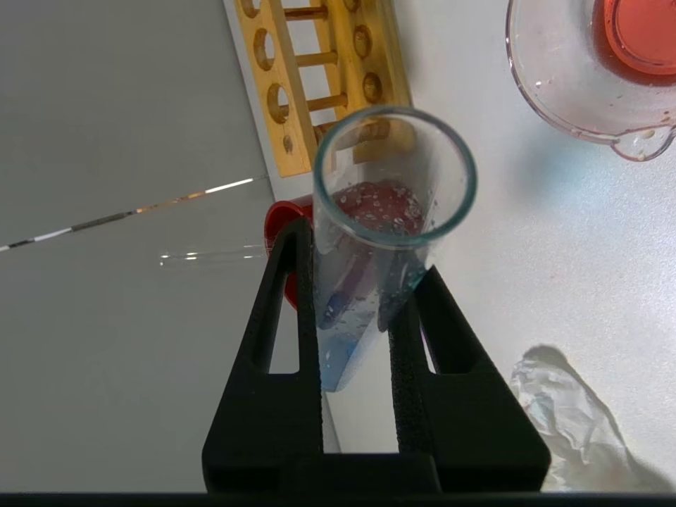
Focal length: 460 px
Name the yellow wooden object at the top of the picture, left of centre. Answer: A test tube rack
How far into the scene is pixel <358, 434>, counting from the camera? Measure in millimetres. Answer in a sentence. Answer: It's about 527 mm away.
What's the range from the camera to the container near <554, 105>? Measure in millimetres. Tell me briefly. Answer: Looks like 228 mm.
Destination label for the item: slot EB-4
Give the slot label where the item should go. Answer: Slot EB-4
Quick check: how far is the container near <554, 105> from pixel <508, 352>? Measure in millimetres. Answer in a sentence. Answer: They're about 158 mm apart.
Work out how far pixel <234, 256> is from the camera's viewpoint. Measure in millimetres. Tell me briefly. Answer: 471 mm from the camera.
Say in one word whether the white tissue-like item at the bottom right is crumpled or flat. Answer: Crumpled
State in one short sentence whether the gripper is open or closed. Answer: The gripper is closed around a clear glass tube.
